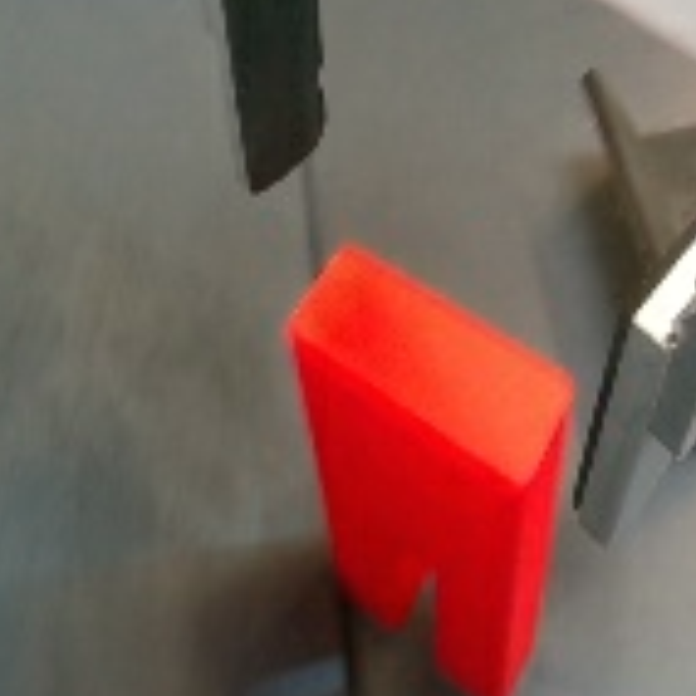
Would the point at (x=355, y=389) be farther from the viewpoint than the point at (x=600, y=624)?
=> No.
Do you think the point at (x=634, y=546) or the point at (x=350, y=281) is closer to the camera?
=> The point at (x=350, y=281), I think.
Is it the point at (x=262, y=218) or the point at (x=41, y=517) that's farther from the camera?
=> The point at (x=262, y=218), by depth.
